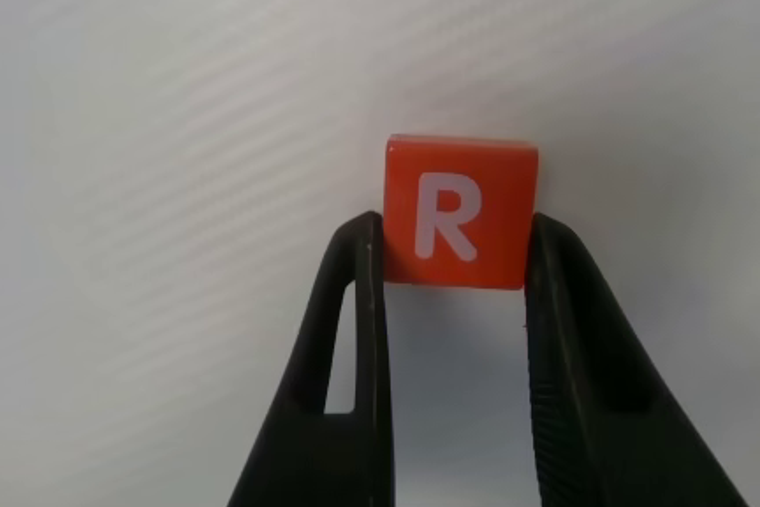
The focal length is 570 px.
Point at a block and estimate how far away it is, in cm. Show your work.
Position in the image: (460, 180)
Endpoints: (385, 208), (532, 216)
Apparent size = √((532 - 385)² + (216 - 208)²) = 147 px
Physical size ≈ 2.9 cm
Depth = focal length × physical size / apparent size = 570 × 2.9 / 147 = 11.2 cm
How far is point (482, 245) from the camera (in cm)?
11.3
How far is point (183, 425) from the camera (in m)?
0.154
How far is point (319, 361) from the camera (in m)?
0.090
